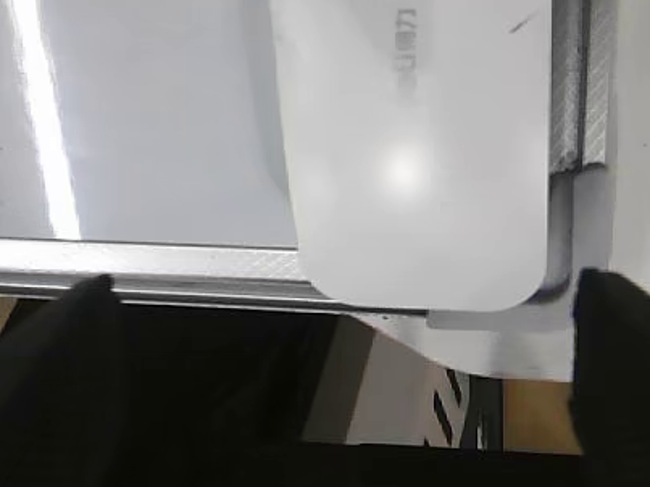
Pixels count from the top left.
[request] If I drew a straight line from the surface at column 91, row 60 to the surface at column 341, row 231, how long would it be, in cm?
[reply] about 8.9 centimetres
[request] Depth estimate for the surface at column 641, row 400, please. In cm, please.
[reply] about 9.7 centimetres
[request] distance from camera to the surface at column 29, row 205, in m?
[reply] about 0.245 metres
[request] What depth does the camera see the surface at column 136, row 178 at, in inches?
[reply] about 9.2 inches
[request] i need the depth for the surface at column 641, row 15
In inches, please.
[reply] about 7.7 inches
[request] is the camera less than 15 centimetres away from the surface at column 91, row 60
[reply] no
